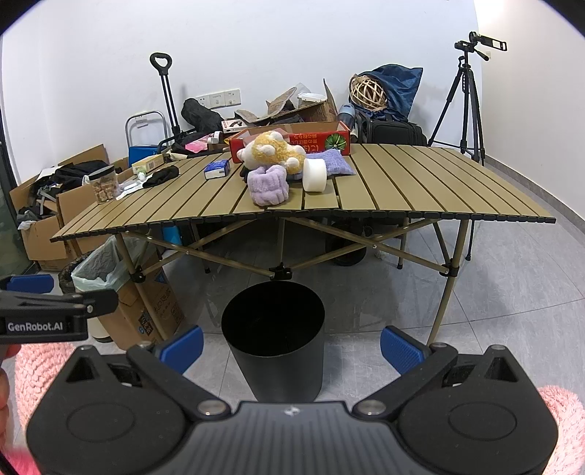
Is the spot at pixel (318,291) at a shallower depth than the spot at pixel (183,74)?
Answer:
yes
distance camera the spot at pixel (371,111)
Use millimetres. Roughly is fine. Write numbers in words.
Answer:
one thousand eighty-eight millimetres
Does the spot at pixel (309,355) sit beyond the 700 millimetres mark from the camera?
Answer:
no
Is the spot at pixel (87,269) set back farther from the camera than the spot at pixel (386,45)?
Answer:
no
Taking depth into account, what's the distance between the spot at pixel (386,45) and the spot at pixel (318,291), in millimetres? Roughly is fine. Write numbers in words.
Answer:
one thousand two hundred ninety-two millimetres
Estimate the distance between the camera and the spot at pixel (314,107). Use millimetres. Roughly is fine. Write numbers in words.
Answer:
nine hundred twenty-four millimetres
